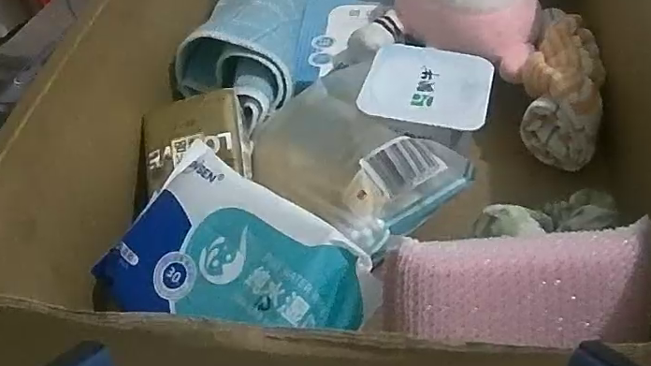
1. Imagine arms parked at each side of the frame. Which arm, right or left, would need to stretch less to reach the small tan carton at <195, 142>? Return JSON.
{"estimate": "left"}
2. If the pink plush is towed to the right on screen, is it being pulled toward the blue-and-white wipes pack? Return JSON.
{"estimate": "no"}
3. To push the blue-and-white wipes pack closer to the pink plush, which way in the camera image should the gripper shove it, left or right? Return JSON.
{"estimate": "right"}
